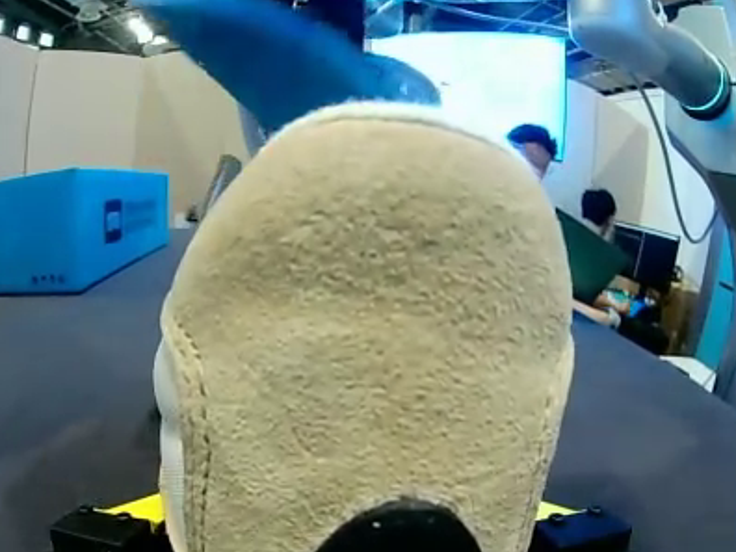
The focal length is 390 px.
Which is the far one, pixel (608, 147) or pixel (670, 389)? pixel (608, 147)
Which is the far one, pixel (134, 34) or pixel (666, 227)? pixel (134, 34)
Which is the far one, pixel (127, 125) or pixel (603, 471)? pixel (127, 125)
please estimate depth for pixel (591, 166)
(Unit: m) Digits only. 2.29
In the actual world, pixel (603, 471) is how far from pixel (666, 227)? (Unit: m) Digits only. 3.15
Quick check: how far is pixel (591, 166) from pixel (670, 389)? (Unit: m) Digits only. 2.52
